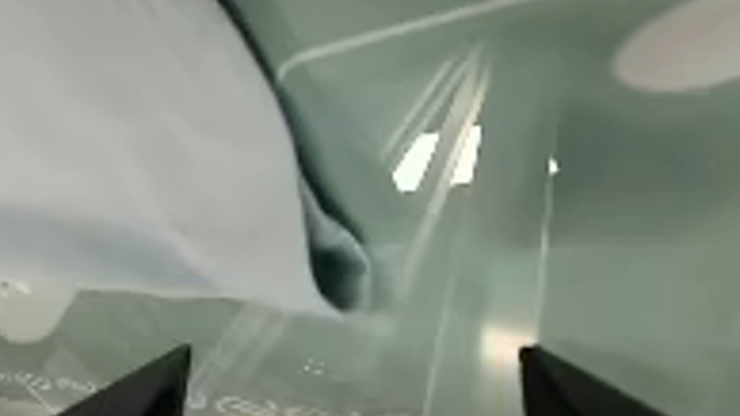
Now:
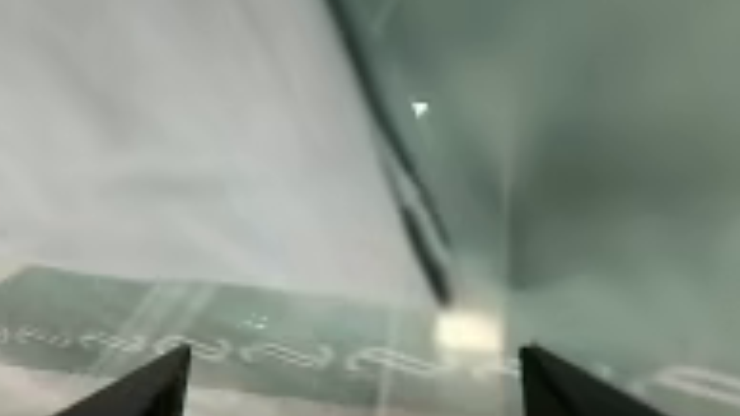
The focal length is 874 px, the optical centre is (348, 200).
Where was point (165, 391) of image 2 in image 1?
on the gripper
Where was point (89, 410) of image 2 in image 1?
on the gripper
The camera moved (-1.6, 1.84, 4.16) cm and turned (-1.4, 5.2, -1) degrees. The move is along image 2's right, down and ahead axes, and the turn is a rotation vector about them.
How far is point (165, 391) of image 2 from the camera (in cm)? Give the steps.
Same point in image 1: it moves with the camera, so can't triangulate
Depth by eye ≈ 17.3 cm
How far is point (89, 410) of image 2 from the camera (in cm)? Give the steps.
Same point in image 1: it moves with the camera, so can't triangulate
Depth by eye ≈ 15.5 cm
